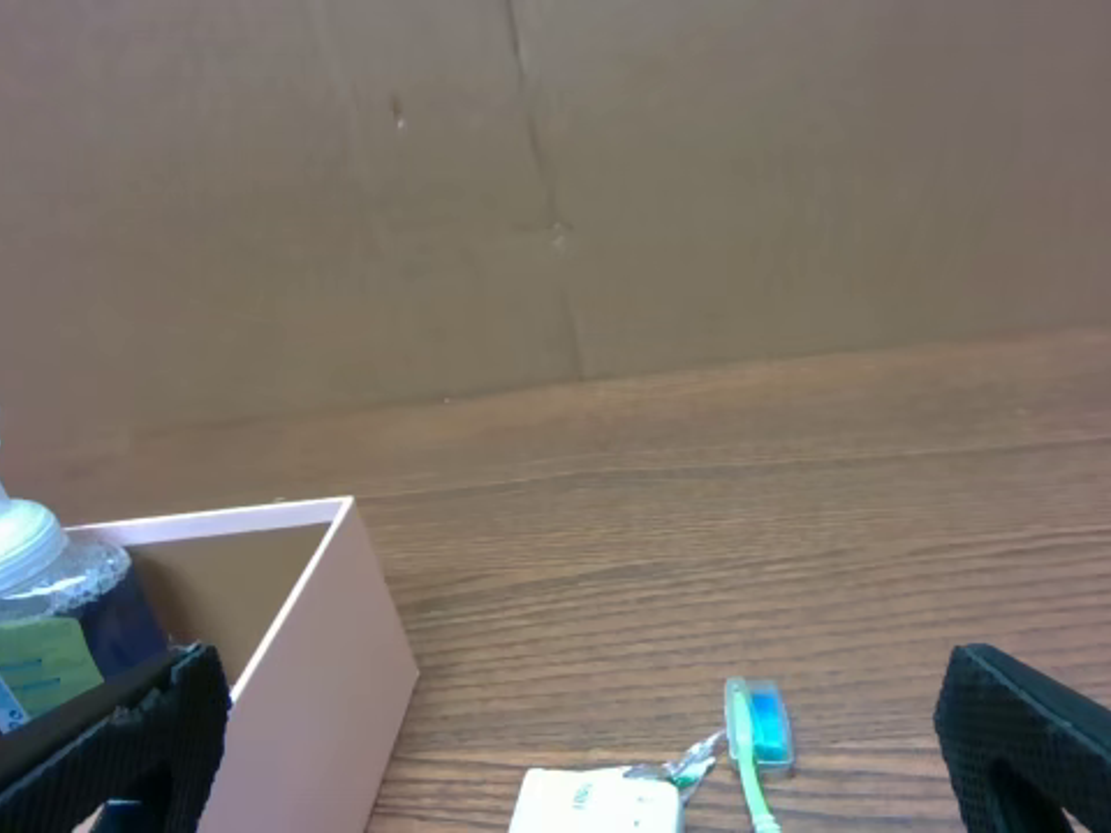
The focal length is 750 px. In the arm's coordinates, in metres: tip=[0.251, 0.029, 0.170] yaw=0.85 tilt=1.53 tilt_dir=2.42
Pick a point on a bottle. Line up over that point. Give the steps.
Bottle: at (15, 588)
Going straight down, the gripper lands: below the image
Error right in the image ≈ -0.237 m
Error up in the image ≈ 0.161 m
Image right, in the arm's axes = (cos(yaw), sin(yaw)) = (cos(0.85), sin(0.85)) = (0.660, 0.751)
Image up, in the arm's axes = (-sin(yaw), cos(yaw)) = (-0.751, 0.660)
Move = error right · image right + error up · image up = -0.237 · (0.660, 0.751) + 0.161 · (-0.751, 0.660) = (-0.277, -0.072) m
Target = tip + move = (0.251, 0.029) + (-0.277, -0.072) = (-0.026, -0.043) m
Distance to move = √((-0.277)² + (-0.072)²) = 0.286 m
Lined up before the move (within 0.02 m)? 0.286 ≥ 0.02, so no
